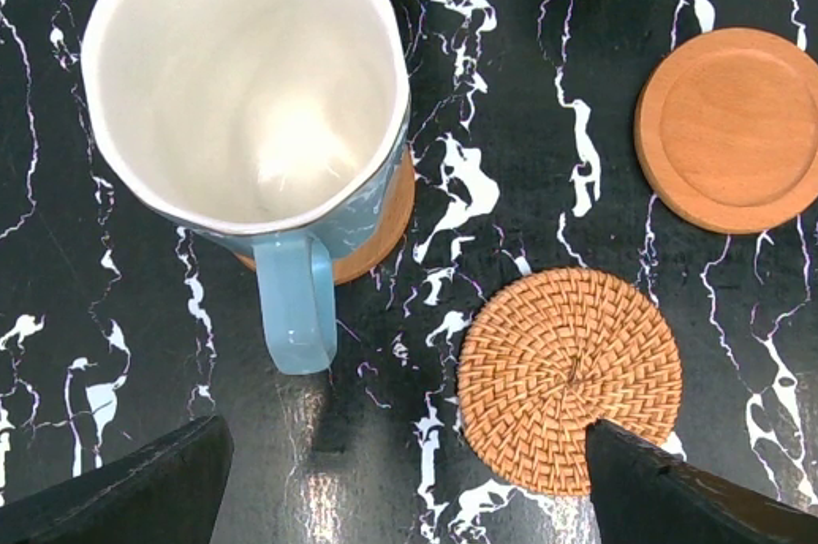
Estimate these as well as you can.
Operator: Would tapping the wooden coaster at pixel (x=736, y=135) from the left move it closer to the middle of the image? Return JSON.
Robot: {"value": "no"}
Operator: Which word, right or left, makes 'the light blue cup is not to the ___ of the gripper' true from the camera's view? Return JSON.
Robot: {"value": "right"}
